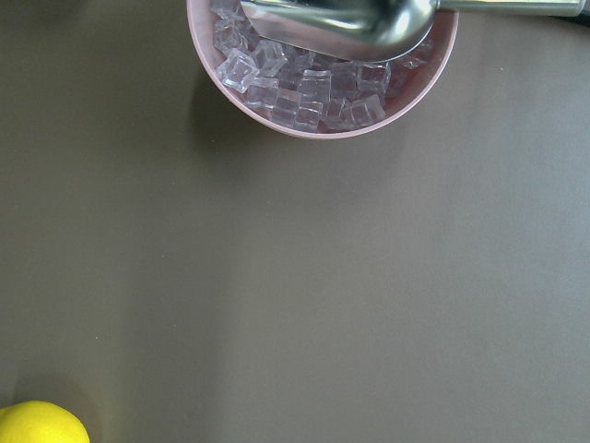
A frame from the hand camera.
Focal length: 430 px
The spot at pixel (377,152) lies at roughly 40.1 cm from the camera.
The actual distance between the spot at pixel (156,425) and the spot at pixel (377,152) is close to 32.2 cm.
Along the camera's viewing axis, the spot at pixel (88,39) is 39.5 cm out.
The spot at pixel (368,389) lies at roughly 39.3 cm from the camera.
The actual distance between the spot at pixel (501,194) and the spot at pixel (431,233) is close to 7.6 cm.
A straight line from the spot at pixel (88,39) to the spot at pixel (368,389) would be 41.5 cm long.
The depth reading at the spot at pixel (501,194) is 40.3 cm.
